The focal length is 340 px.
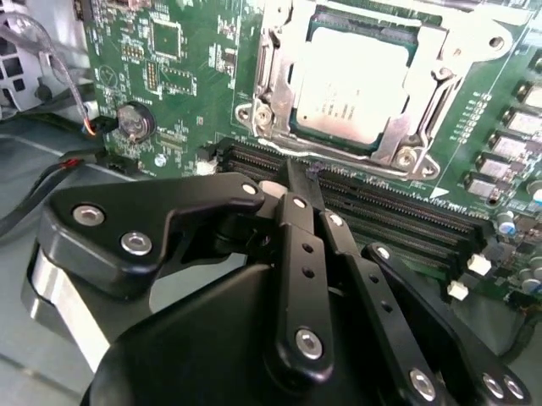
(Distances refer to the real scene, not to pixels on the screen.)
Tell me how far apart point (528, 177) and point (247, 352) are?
14.5cm

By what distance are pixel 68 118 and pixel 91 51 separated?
0.269 feet

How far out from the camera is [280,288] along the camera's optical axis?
7.5cm

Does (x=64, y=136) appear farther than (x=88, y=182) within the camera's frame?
Yes

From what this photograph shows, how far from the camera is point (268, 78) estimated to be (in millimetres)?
152

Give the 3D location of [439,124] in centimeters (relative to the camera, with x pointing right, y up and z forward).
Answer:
(7.1, 3.2, 13.9)

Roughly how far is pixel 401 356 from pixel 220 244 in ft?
0.202

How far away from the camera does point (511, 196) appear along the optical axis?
0.149 m

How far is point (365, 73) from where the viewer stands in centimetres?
13.5

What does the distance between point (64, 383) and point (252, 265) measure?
9.6 cm

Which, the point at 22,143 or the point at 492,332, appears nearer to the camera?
the point at 492,332

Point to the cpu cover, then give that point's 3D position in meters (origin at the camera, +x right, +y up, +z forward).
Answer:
(431,101), at (0.065, 0.040, 0.135)

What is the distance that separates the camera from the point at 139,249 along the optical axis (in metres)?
0.070

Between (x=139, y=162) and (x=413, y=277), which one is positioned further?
(x=139, y=162)

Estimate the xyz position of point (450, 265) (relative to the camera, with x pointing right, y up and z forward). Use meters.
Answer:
(0.094, -0.034, 0.174)

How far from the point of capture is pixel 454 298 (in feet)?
0.599

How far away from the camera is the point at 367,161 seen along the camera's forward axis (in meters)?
0.160

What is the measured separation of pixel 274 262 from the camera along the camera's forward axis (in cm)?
9.2
